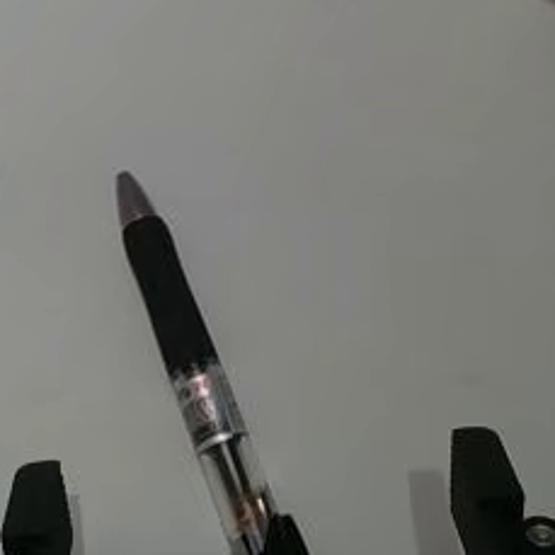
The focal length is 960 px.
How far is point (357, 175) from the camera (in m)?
0.28
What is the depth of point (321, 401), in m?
0.24
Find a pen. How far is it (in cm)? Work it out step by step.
Position in the image: (202, 391)
Endpoints: (121, 172), (261, 549)
Size in the image = √((261 − 121)² + (549 − 172)²) = 402 px
Real size ≈ 10.6 cm
Depth = focal length × real size / size in the image = 960 × 10.6 / 402 = 25.3 cm
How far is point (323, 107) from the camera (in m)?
0.29
